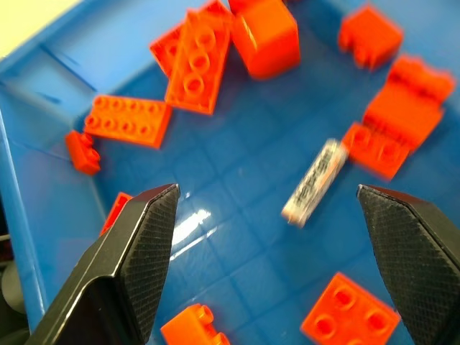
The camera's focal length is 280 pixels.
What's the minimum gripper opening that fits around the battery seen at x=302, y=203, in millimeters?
About 14 mm, judging by the image.
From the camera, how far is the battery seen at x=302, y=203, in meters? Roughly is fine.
Depth: 0.15 m.
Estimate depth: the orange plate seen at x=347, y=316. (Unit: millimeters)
The depth is 124 mm.
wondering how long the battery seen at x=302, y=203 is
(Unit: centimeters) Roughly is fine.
It comes to about 5 cm.
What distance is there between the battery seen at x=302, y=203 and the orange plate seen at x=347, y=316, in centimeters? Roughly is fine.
It comes to 6 cm.
